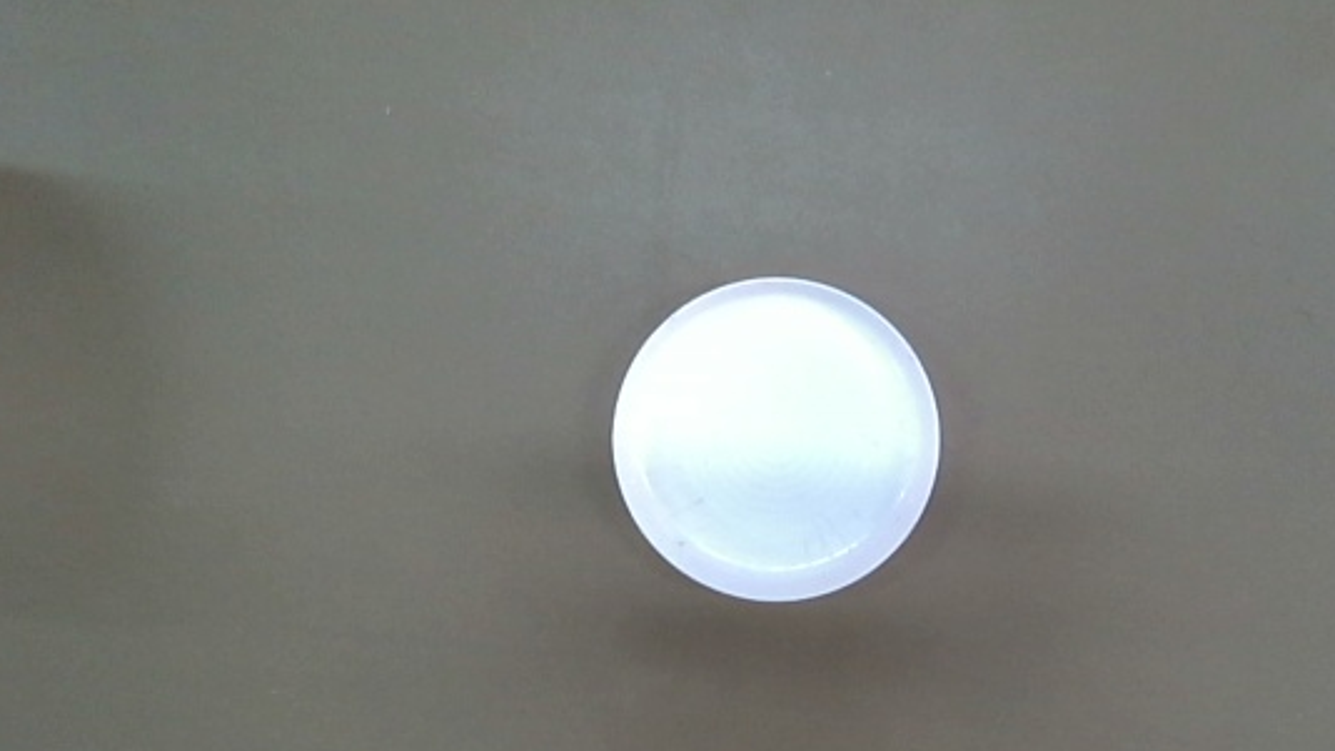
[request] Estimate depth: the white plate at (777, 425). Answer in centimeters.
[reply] About 56.0 cm
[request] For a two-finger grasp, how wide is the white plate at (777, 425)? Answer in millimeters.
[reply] About 184 mm
